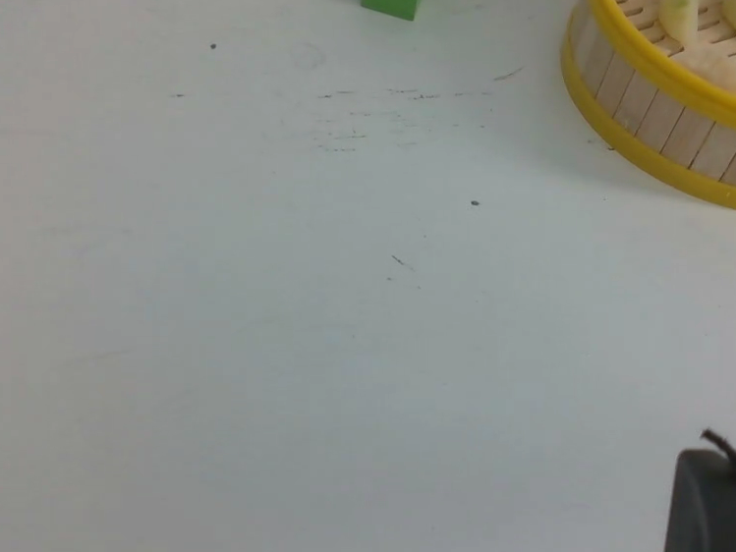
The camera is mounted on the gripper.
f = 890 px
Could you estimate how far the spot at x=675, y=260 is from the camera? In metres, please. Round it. 0.47 m
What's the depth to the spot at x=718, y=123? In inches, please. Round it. 19 in
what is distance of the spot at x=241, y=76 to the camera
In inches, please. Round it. 20 in
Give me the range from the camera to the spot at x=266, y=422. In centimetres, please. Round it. 38 cm
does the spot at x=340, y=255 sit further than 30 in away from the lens Nope
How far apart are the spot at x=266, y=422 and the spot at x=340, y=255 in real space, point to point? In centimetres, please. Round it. 10 cm
